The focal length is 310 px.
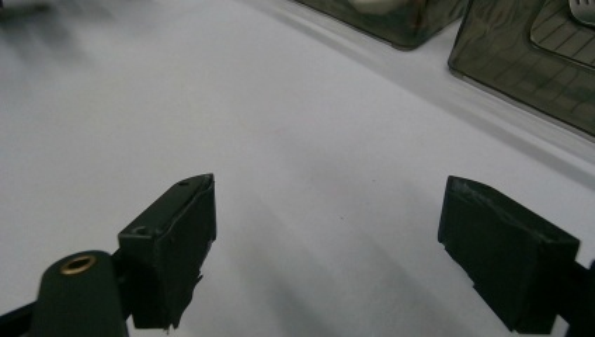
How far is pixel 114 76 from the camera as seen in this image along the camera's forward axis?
0.217 metres

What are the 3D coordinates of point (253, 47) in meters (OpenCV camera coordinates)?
(-0.032, -0.090, 0.225)

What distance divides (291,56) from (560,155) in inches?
6.44

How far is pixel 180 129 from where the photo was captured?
0.177m

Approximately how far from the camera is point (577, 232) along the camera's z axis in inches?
4.78

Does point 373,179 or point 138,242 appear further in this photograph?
point 373,179

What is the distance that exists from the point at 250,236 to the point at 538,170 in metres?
0.135

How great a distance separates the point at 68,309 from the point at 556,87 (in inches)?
7.91

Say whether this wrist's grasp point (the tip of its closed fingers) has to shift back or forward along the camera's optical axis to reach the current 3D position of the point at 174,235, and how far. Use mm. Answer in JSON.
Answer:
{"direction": "back", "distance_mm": 46}

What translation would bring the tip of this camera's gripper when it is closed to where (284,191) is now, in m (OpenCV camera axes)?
(-0.015, 0.004, 0.032)

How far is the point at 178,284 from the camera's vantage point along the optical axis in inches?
2.70

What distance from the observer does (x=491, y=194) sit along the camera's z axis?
3.12 inches

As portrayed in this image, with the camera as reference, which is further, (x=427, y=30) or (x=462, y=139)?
(x=427, y=30)

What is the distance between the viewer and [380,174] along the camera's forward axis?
0.477ft

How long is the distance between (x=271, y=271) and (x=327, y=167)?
0.186 ft

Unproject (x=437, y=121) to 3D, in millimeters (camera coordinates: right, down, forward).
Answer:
(75, -25, 164)

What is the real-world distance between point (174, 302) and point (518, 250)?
76 mm

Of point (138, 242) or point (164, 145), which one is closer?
point (138, 242)

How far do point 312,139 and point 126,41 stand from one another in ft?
0.627

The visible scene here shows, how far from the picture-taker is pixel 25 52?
0.250 m

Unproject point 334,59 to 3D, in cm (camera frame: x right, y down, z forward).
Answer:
(2.5, -7.4, 20.7)

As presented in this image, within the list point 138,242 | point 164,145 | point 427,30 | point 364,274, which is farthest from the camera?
point 427,30

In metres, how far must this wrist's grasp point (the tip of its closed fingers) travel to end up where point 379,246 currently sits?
0.037

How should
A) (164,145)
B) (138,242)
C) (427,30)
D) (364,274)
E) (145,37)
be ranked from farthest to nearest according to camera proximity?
(145,37) > (427,30) > (164,145) > (364,274) > (138,242)

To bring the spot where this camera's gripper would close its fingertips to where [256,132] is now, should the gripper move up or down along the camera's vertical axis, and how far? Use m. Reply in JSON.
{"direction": "up", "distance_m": 0.026}

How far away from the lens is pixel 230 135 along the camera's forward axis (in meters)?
0.170

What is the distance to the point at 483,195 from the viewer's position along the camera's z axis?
3.09 inches
